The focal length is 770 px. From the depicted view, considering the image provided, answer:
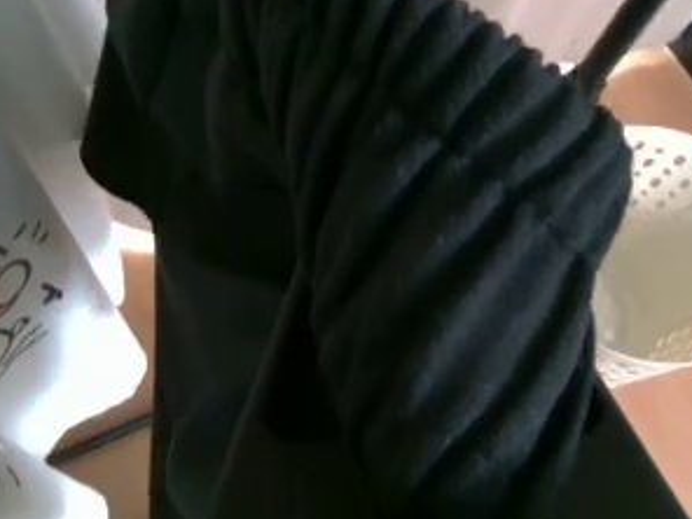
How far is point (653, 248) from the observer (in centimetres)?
126.8

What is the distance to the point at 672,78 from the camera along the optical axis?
5.009 ft

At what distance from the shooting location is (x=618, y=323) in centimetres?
129.8

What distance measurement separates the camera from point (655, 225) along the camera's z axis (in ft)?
4.09

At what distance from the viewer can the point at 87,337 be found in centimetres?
62.4

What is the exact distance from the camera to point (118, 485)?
3.631ft

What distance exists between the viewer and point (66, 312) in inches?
21.87
